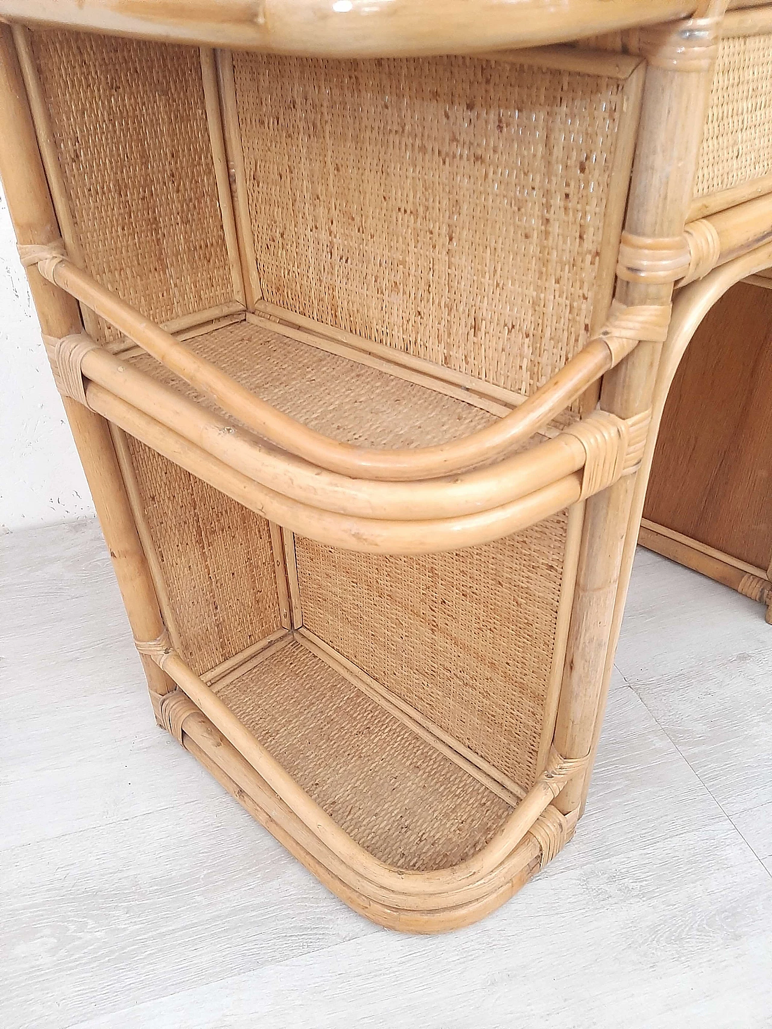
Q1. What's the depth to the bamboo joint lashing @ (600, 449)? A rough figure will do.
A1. About 37 inches

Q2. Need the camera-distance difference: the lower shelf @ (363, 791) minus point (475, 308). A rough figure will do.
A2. About 10 inches

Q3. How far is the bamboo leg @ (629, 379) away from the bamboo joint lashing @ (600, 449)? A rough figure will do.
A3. About 2 inches

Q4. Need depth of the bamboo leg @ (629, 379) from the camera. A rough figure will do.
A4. About 37 inches

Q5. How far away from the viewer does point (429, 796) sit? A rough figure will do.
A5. About 51 inches

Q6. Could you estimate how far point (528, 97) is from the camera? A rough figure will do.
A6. About 37 inches

